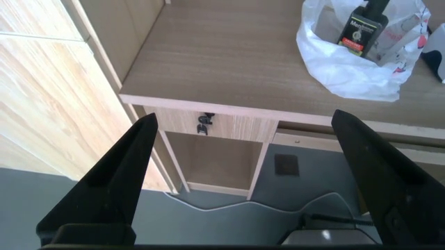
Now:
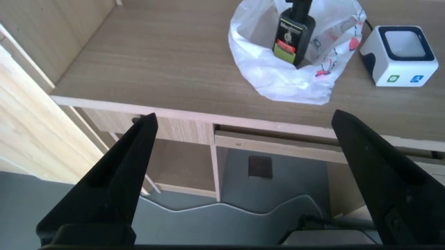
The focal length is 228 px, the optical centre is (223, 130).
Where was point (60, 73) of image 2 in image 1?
[125, 72]
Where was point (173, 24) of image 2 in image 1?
[226, 23]
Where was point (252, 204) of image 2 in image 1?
[281, 202]
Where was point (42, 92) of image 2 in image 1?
[110, 90]
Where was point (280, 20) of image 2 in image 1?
[351, 18]
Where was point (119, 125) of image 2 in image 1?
[177, 124]
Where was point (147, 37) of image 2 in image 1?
[203, 36]
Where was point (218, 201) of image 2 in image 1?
[248, 200]
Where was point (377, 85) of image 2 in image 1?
[443, 82]
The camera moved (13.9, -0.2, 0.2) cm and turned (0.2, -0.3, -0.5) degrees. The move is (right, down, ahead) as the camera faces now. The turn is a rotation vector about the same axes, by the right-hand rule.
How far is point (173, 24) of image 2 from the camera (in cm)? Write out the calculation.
In image 1: (226, 23)
Lens distortion: small
Corrected for the turn = (226, 23) rotated by (-0.2, 0.3, 0.5) degrees = (228, 24)
Shift in x = 228 - 173 = 55 px
Pixels from centre = 228 - 223 = 5 px
Depth = (focal length * move right - pixels from centre * move ahead) / shift = (228 * 13.9 - 5 * 0.2) / 55 = (3169.2 - 1) / 55 = 3168.2 / 55 = 57.6 cm
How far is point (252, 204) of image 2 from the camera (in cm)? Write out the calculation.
In image 1: (281, 202)
Lens distortion: small
Corrected for the turn = (281, 202) rotated by (-0.2, 0.3, 0.5) degrees = (282, 203)
Shift in x = 282 - 252 = 30 px
Pixels from centre = 282 - 223 = 59 px
Depth = (focal length * move right - pixels from centre * move ahead) / shift = (228 * 13.9 - 59 * 0.2) / 30 = (3169.2 - 11.8) / 30 = 3157.4 / 30 = 105.2 cm
